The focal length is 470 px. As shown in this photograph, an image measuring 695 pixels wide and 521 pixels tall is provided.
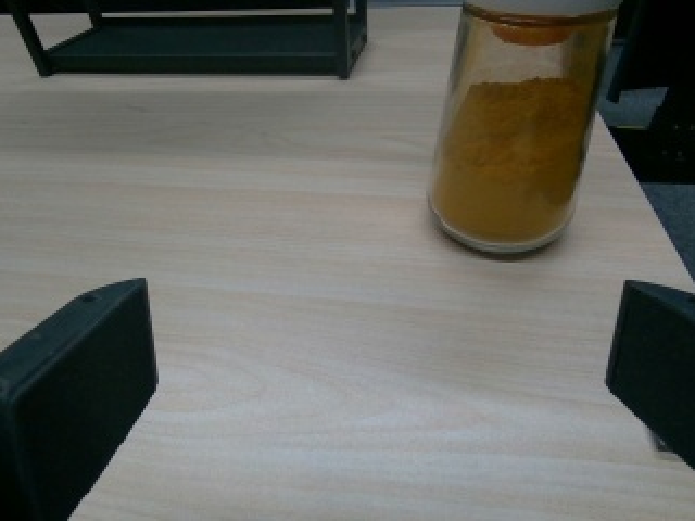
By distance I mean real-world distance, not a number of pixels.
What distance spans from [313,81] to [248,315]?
0.783 ft

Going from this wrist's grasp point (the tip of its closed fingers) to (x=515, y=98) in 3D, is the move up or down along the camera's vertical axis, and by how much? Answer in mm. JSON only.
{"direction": "up", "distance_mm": 60}

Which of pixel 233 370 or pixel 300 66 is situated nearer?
pixel 233 370

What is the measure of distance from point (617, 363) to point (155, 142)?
27.9 centimetres

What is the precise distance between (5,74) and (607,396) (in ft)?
1.651

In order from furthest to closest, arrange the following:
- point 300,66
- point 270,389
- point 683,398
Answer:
point 300,66 → point 270,389 → point 683,398

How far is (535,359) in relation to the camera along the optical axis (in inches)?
6.16

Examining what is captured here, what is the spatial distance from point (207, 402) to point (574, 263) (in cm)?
14.8

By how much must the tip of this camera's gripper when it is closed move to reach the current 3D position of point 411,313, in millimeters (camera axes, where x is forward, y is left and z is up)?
(61, -17, -13)

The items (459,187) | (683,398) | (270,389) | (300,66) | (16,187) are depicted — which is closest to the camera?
(683,398)

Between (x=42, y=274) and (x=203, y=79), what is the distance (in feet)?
0.746

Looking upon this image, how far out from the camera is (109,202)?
0.239 m

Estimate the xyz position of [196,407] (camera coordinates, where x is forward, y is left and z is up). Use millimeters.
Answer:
(147, 48, -46)

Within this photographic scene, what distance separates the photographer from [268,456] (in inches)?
5.28

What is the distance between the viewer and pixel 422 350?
0.529ft

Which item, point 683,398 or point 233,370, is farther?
point 233,370

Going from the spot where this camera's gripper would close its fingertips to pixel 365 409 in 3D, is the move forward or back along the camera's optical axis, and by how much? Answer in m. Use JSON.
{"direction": "forward", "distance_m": 0.032}

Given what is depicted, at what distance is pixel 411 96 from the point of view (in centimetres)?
32.7

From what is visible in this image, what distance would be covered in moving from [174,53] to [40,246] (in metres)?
0.249

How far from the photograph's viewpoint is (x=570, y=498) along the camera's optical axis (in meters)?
0.123

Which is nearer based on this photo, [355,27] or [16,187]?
[16,187]

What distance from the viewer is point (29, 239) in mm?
218

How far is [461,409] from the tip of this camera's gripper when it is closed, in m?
0.057

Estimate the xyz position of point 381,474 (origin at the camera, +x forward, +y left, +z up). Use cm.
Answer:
(13.0, -0.9, -5.9)

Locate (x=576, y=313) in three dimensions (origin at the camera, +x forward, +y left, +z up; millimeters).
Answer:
(171, -82, -19)

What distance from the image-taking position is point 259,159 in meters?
0.266

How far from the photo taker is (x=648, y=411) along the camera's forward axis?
0.264ft
